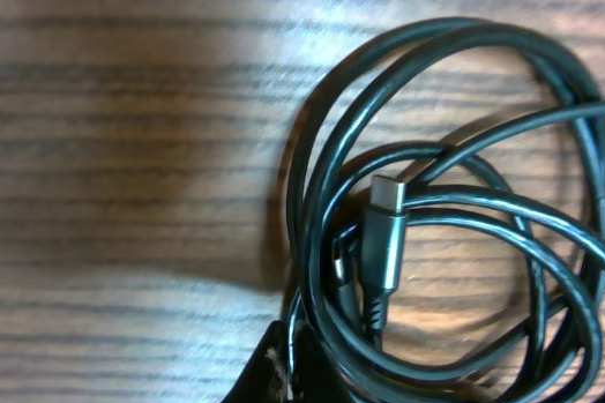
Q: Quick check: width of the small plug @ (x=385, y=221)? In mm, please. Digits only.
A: 10
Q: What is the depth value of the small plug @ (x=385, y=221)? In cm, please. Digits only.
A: 9.3
